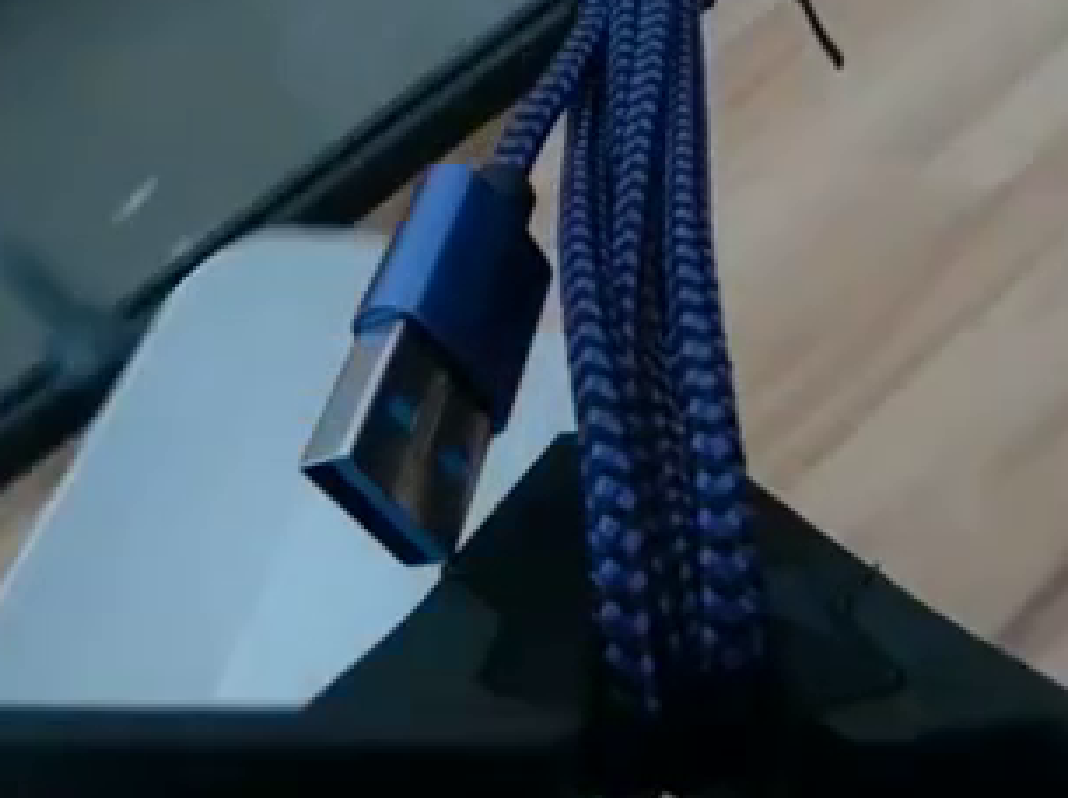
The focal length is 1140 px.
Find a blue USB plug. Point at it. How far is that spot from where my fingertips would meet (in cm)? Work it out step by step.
Where the fingertips would meet: pixel (635, 500), depth ~ 11.0 cm
Blue USB plug: pixel (418, 411), depth ~ 9.5 cm
Ahead = object depth - fingertip depth = 9.5 - 11.0 = -1.5 cm
Right of the fingertips ~ -1.9 cm
Down from the fingertips ~ -1.0 cm
Total distance = sqrt(ahead**2 + right**2 + down**2) = sqrt((-1.5)**2 + (-1.9)**2 + (-1.0)**2) = 2.6 cm
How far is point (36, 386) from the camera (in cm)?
36.5
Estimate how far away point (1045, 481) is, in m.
0.285
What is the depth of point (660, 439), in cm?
8.6
